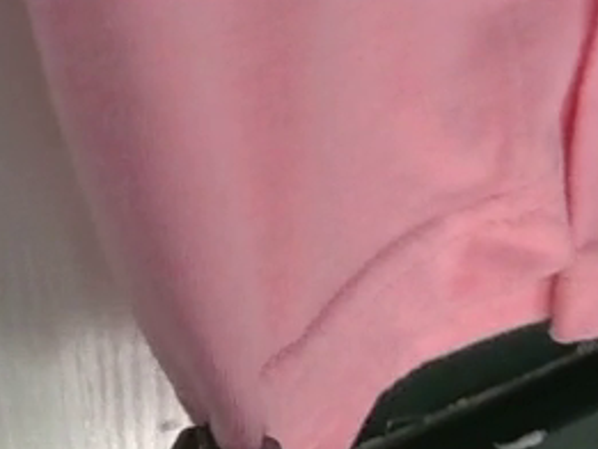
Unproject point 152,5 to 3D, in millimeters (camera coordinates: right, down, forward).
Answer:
(-19, -27, 128)

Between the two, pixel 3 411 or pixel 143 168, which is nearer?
pixel 143 168

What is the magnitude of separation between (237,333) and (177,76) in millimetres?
37

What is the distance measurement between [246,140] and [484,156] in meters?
0.057

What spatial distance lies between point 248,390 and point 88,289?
0.032 m

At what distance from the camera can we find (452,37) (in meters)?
0.170

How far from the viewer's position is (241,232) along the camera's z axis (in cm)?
14.6

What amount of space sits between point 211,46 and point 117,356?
2.25 inches

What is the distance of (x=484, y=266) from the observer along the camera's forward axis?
7.66 inches

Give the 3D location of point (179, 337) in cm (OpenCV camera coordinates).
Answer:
(-1.7, 1.6, 13.6)

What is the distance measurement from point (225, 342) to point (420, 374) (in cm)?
9.2

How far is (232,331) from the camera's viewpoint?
0.142m

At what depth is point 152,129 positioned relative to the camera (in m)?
0.130

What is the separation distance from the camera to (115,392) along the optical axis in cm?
16.9

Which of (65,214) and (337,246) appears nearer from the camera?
(65,214)

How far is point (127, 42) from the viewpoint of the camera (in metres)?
0.127

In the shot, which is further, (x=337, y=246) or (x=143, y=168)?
(x=337, y=246)

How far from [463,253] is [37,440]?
86 mm

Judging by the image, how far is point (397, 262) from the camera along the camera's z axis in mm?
181

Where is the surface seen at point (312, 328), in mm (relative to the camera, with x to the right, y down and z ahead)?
(2, 18, 167)

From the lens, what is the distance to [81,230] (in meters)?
0.149
